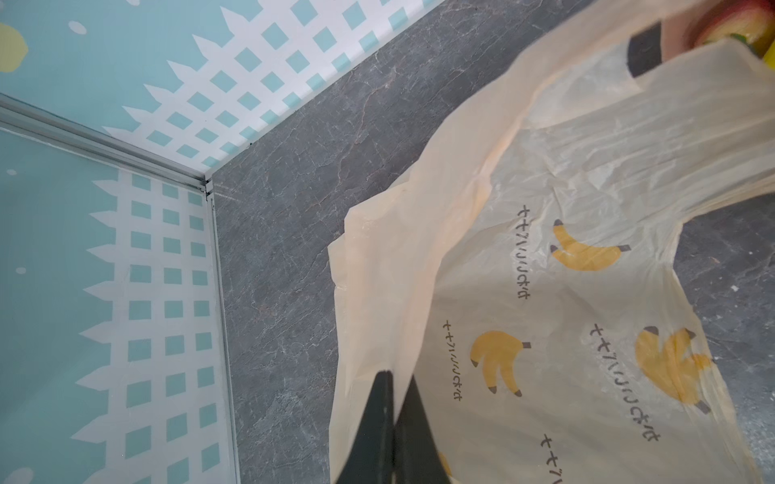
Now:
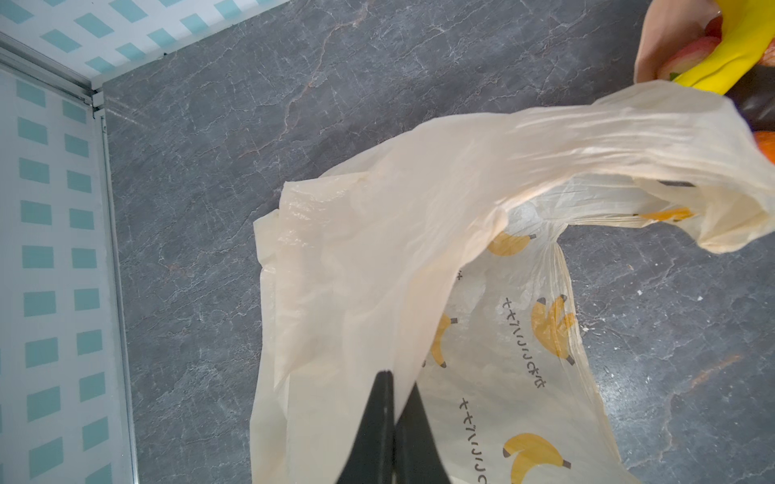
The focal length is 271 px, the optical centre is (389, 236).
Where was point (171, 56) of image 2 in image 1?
[255, 144]
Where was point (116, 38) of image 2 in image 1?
[220, 140]
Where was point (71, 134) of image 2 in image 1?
[193, 215]
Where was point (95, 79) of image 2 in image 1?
[207, 172]
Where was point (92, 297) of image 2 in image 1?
[207, 339]
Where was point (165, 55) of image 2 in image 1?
[251, 144]
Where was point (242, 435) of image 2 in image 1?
[322, 460]
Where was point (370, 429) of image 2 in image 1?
on the gripper
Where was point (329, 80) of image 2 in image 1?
[370, 135]
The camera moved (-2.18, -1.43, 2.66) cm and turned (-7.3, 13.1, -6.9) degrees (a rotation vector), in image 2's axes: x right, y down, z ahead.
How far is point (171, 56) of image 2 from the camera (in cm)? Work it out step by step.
Match in image 1: (255, 144)
Lens distortion: small, but non-square pixels can throw off triangulation
Depth by eye ≈ 41.2 cm
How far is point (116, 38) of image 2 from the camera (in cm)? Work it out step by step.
Match in image 1: (220, 140)
Lens distortion: small, but non-square pixels can throw off triangulation
Depth by eye ≈ 41.6 cm
